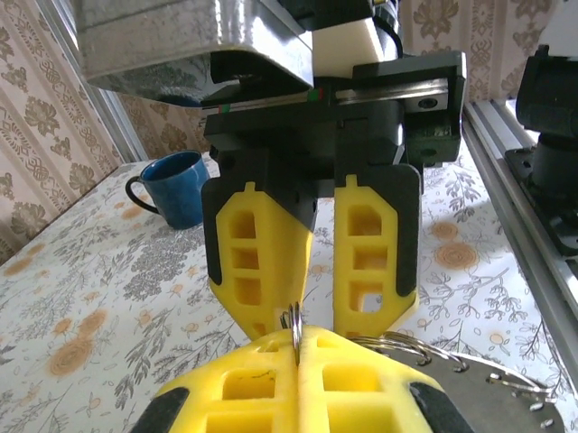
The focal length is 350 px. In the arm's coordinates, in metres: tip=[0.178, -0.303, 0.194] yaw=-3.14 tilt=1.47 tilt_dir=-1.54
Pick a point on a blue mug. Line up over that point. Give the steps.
Blue mug: at (173, 180)
Where the gripper would land: below the image
Gap right in the image ≈ -0.181 m
Gap up in the image ≈ 0.346 m
Image right, in the arm's axes = (cos(yaw), sin(yaw)) = (cos(-3.14), sin(-3.14)) = (-1.000, -0.002)
Image up, in the arm's axes = (-sin(yaw), cos(yaw)) = (0.002, -1.000)
Move = gap right × image right + gap up × image up = -0.181 × (-1.000, -0.002) + 0.346 × (0.002, -1.000) = (0.182, -0.346) m
New position = tip + move = (0.178, -0.303) + (0.182, -0.346) = (0.360, -0.649) m
Length of the move = √(0.182² + (-0.346)²) = 0.391 m
Lined up before moving (within 0.02 m)? 0.391 ≥ 0.02, so no
